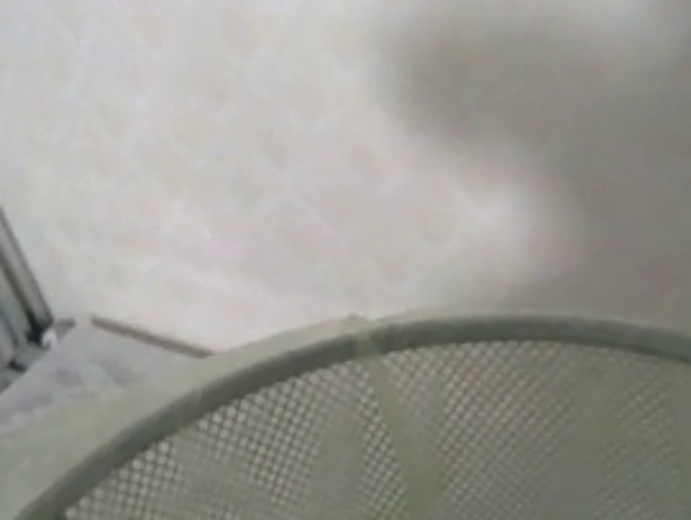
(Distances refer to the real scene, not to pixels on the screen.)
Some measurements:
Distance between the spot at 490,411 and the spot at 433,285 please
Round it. 11 inches
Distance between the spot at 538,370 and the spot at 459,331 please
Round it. 1 inch
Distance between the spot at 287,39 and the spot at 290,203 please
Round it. 4 inches
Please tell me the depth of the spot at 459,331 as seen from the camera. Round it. 11 inches
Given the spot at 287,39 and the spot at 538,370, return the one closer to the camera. The spot at 538,370
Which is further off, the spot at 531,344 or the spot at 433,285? The spot at 433,285
